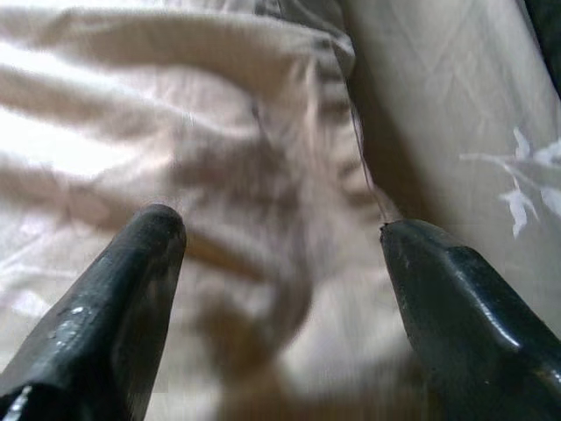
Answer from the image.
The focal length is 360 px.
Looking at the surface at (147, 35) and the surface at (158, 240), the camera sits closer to the surface at (158, 240).
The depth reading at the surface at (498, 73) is 10.3 in.
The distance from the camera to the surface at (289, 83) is 6.7 in.
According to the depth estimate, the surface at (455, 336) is 2.6 in from the camera.
